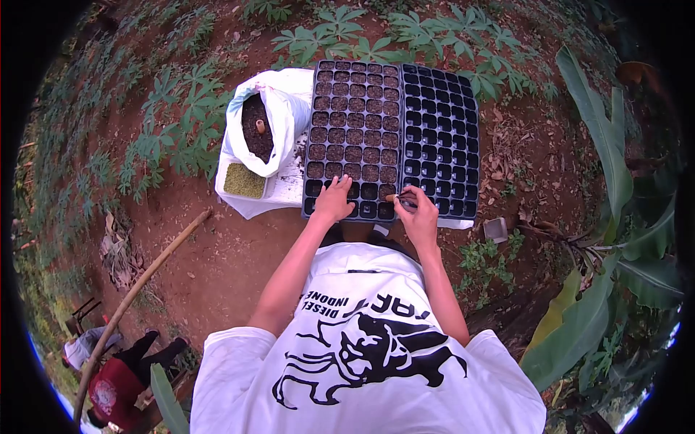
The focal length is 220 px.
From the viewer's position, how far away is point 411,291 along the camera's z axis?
371 millimetres

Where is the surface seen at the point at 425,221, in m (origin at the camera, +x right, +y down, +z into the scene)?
(0.146, -0.003, 0.427)

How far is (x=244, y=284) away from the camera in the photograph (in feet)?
4.789

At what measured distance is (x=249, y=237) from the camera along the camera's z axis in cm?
144.2

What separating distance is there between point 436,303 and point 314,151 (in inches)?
19.83

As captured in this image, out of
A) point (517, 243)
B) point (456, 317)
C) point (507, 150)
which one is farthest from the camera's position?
point (507, 150)

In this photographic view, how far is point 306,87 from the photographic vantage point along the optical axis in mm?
642

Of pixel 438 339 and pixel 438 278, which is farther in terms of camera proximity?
pixel 438 278

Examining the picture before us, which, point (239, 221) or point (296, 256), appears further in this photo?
point (239, 221)

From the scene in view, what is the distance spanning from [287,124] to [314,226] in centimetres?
27.2

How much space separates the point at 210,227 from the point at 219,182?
1.023 meters

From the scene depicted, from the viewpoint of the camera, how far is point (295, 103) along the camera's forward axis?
545mm

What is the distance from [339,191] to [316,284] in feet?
0.804

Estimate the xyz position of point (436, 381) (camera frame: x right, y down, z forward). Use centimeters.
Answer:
(9.1, 17.2, 18.2)

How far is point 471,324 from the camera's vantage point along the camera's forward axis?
1497 millimetres

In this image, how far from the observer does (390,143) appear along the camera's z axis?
24.02 inches

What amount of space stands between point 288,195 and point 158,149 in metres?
0.658

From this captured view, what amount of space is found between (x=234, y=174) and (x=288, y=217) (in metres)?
0.769

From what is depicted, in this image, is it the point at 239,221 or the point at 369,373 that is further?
the point at 239,221

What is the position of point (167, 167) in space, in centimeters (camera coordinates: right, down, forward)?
(-143.5, -42.6, 123.8)

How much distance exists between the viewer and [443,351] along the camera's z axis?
0.768ft

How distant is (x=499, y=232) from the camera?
1290mm

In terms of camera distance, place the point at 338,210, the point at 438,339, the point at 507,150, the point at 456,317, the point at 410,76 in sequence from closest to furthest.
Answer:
the point at 438,339 → the point at 456,317 → the point at 338,210 → the point at 410,76 → the point at 507,150
